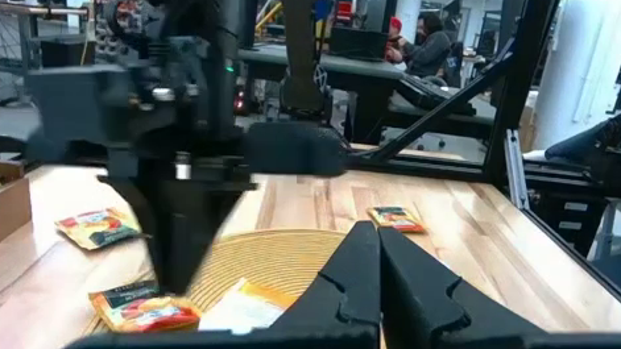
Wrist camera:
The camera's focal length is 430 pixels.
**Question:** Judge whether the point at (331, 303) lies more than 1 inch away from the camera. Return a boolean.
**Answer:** true

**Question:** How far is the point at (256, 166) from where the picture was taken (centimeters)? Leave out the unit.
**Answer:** 24.2

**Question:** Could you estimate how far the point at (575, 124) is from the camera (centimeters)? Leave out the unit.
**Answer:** 357.2

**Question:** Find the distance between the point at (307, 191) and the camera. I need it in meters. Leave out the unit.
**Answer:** 0.691

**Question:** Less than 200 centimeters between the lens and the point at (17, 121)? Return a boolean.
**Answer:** false

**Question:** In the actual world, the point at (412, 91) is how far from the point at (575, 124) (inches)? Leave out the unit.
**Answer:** 121.9

